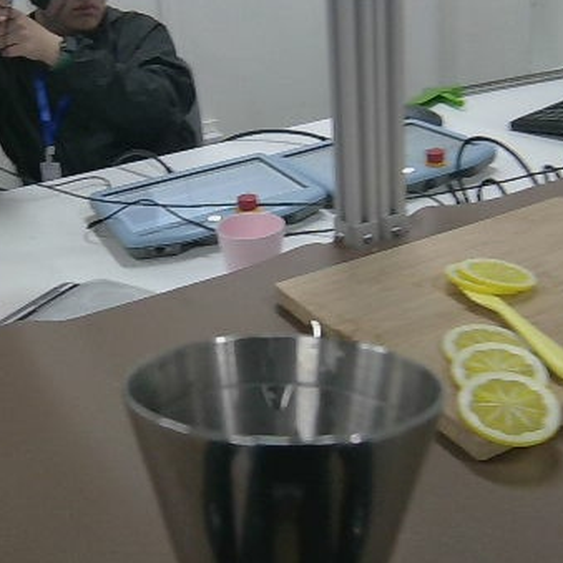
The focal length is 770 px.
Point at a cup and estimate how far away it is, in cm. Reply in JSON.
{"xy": [284, 442], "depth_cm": 9.3}
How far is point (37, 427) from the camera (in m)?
0.53
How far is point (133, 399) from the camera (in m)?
0.11
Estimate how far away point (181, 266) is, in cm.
97.3
